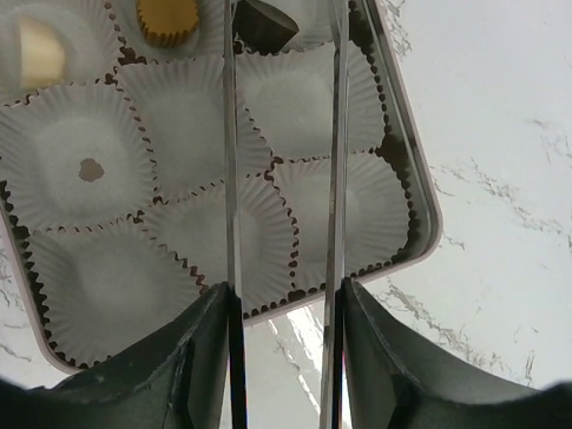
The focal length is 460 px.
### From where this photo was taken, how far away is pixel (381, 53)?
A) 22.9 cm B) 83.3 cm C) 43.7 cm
A

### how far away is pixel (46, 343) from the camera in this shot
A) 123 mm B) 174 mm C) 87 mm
B

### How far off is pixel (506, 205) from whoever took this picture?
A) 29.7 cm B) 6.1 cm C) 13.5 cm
A

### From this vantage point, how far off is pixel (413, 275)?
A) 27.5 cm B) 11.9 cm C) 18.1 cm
A

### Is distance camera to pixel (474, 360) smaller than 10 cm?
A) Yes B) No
B

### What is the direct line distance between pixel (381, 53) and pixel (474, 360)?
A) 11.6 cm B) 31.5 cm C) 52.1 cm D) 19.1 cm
D

